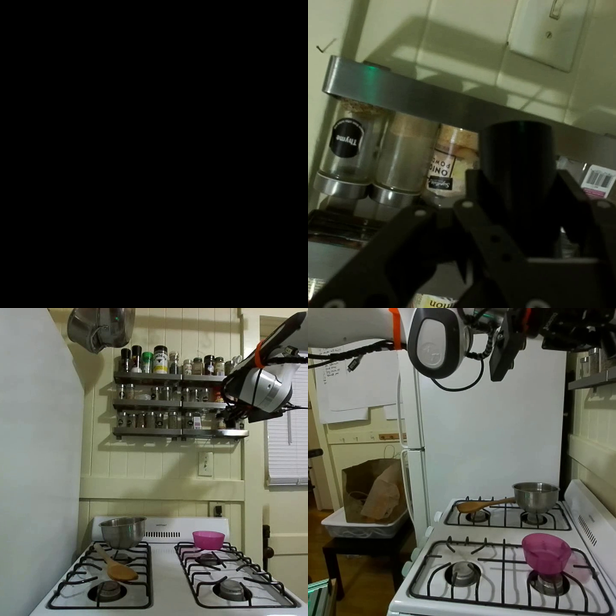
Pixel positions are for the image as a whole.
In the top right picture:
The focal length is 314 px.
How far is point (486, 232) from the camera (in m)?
0.100
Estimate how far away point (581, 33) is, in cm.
33.0
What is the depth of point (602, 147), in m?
0.248
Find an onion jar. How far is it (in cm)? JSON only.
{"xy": [449, 166], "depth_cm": 26.1}
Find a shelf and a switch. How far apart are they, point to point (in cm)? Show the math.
Shelf: pixel (421, 97), depth ≈ 21.4 cm
Switch: pixel (549, 30), depth ≈ 32.0 cm
Gap across the image ≈ 14.7 cm
Depth gap = 32.0 - 21.4 = 10.6 cm
Total distance = sqrt(gap across the image^2 + depth gap^2) = sqrt(14.7^2 + 10.6^2) = 18.1 cm
